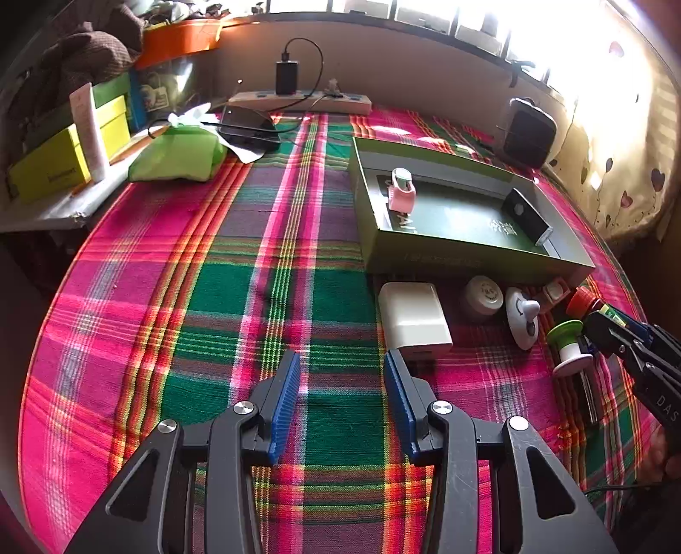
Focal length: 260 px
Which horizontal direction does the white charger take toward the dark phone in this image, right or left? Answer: Left.
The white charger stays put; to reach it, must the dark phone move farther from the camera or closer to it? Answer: Closer.
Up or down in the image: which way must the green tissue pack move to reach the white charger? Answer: Down.
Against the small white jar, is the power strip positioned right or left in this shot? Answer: Left.
